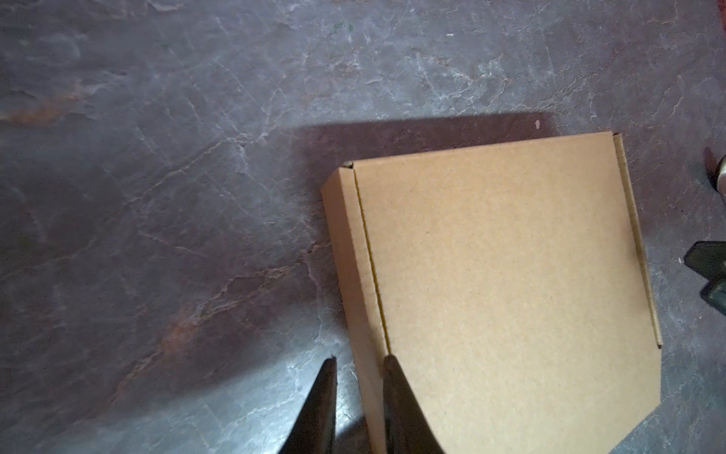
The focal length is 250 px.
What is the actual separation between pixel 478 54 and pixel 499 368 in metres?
0.20

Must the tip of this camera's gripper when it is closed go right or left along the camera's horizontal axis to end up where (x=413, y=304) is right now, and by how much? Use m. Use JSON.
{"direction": "right", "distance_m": 0.023}

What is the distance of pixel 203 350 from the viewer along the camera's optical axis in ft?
0.38

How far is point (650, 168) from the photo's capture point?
267 millimetres

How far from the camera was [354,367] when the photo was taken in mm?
138

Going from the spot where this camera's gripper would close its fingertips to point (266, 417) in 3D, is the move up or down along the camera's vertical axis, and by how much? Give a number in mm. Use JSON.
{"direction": "down", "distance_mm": 35}

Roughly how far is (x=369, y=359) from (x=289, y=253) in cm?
6.1

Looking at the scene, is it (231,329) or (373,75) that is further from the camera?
(373,75)

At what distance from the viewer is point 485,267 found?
12.5 cm

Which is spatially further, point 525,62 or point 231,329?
point 525,62

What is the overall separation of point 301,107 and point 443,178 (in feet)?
0.28

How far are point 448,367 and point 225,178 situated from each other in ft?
0.43

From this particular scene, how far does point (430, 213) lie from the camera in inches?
4.54

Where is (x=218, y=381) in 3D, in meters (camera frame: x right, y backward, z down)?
(-0.064, -0.116, 0.066)

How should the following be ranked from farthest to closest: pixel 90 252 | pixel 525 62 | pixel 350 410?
pixel 525 62 → pixel 350 410 → pixel 90 252

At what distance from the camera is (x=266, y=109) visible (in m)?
0.13

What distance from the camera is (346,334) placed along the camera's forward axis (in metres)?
0.14

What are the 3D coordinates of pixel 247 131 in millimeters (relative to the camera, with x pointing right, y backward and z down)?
(-57, -129, -44)

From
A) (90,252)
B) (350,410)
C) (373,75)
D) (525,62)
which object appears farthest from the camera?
(525,62)

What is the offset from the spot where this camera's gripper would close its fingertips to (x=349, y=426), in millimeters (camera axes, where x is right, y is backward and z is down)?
(-5, -40, 48)

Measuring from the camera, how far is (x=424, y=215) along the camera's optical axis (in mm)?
114

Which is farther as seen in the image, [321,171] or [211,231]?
[321,171]

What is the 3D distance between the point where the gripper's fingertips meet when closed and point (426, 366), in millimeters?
32

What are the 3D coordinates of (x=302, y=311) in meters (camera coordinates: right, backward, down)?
(-0.030, -0.131, 0.041)

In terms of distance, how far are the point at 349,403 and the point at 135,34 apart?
0.20 m

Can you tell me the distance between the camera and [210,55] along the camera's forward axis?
12.6 centimetres

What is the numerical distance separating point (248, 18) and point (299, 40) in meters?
0.03
